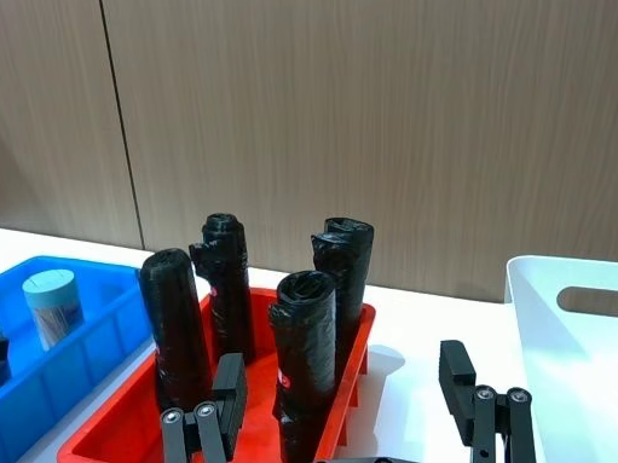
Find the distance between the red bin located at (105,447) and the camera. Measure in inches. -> 14.1 in
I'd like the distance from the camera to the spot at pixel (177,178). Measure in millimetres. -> 699 mm
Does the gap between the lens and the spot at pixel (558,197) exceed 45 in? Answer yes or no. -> no
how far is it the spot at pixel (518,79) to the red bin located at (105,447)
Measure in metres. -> 0.508 m
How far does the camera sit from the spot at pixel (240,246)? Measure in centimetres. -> 45.6 cm
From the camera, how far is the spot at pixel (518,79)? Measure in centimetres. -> 49.1 cm
